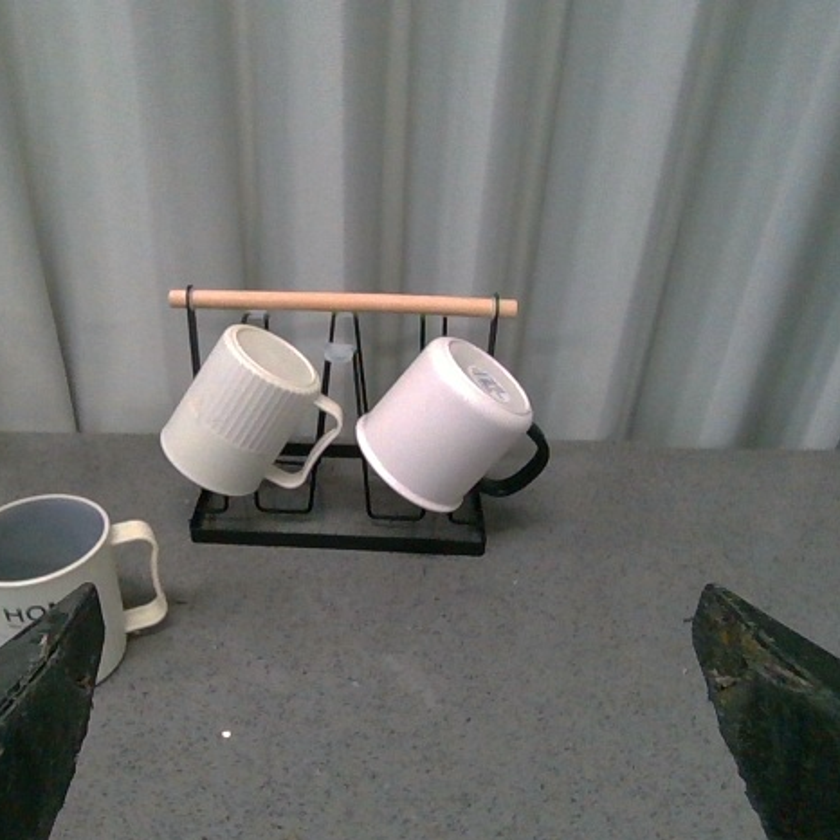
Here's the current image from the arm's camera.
gripper lateral delta to the cup located at (33, 548) ... 19.0 centimetres to the left
TCP to the cup located at (33, 548) along tool axis ... 27.3 centimetres
